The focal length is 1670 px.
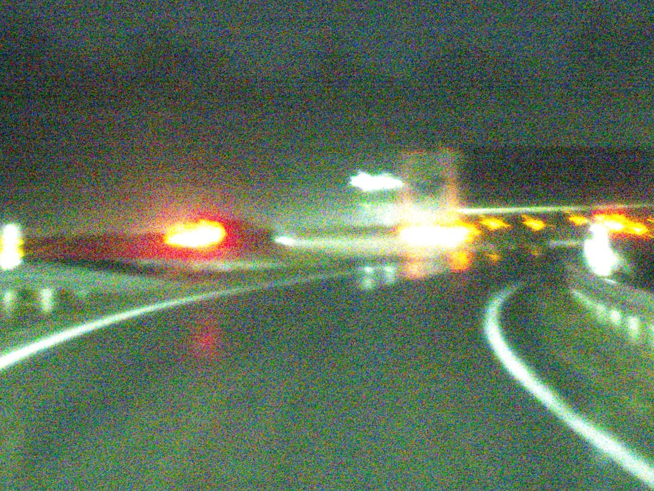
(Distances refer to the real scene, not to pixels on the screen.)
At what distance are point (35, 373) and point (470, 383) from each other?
3838 mm

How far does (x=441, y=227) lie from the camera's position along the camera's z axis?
204 feet

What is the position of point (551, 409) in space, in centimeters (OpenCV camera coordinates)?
(176, 127, 1315)

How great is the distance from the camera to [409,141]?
6285cm

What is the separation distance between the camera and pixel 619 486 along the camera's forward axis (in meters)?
9.42

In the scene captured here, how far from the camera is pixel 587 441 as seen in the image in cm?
1173

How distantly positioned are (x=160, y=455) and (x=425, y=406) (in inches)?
124

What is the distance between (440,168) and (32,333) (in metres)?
43.1

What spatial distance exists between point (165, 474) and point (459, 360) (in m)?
7.77

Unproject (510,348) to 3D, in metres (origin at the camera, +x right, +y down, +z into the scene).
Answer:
(2.00, 1.12, 18.32)

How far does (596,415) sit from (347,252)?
1300 inches

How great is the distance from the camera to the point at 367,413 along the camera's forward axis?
41.2 ft

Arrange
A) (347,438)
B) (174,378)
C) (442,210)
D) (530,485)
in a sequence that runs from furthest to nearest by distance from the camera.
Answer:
(442,210) → (174,378) → (347,438) → (530,485)

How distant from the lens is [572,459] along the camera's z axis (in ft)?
34.3

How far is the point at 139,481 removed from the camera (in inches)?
371

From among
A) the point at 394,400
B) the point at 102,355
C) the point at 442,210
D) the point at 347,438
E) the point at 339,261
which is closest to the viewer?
the point at 347,438

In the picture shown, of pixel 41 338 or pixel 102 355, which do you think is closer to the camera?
pixel 102 355

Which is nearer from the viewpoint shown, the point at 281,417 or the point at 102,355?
the point at 281,417

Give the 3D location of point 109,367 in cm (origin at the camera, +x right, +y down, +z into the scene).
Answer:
(-202, 113, 1549)

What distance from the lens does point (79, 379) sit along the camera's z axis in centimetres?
1464

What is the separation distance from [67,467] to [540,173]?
5699 cm

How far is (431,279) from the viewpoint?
62.3 m

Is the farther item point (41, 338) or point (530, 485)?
point (41, 338)
